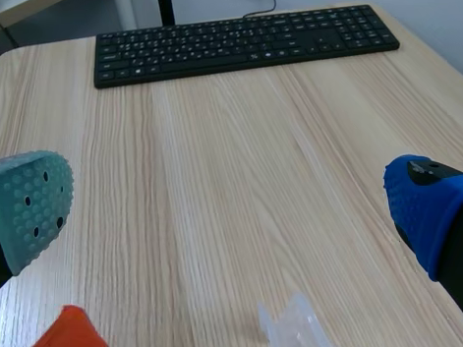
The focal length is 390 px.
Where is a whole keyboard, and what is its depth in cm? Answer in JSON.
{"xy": [240, 43], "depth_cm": 53.2}
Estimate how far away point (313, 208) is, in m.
0.35
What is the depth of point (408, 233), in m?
0.10
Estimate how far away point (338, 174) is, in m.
0.38
